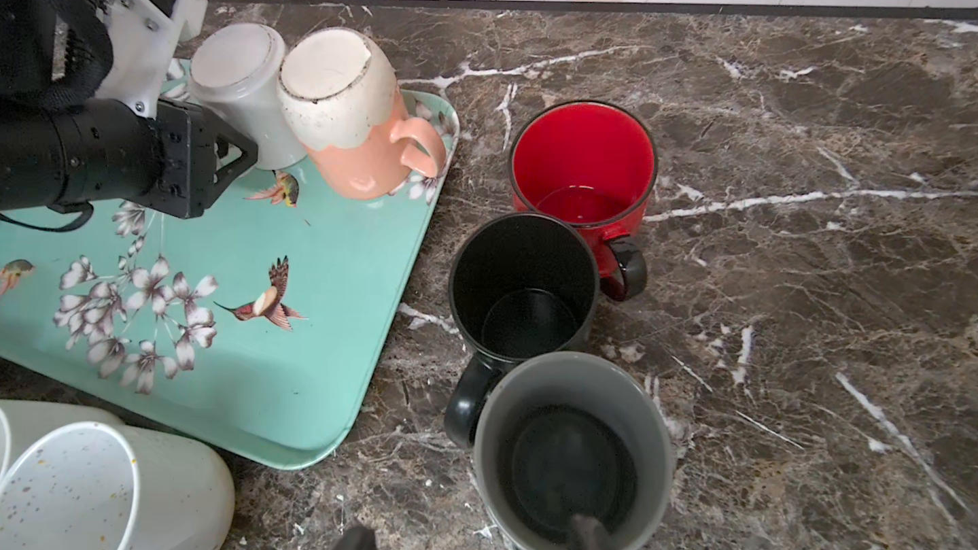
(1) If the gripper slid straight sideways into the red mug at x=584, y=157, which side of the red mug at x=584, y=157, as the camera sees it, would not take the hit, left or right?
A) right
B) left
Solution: A
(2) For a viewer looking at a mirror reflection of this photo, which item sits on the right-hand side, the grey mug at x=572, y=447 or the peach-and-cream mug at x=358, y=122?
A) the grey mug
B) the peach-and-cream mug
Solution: B
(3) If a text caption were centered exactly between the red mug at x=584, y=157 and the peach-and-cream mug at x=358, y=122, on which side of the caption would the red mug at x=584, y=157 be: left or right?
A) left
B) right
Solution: B
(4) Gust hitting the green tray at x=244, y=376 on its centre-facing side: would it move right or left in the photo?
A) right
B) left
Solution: B
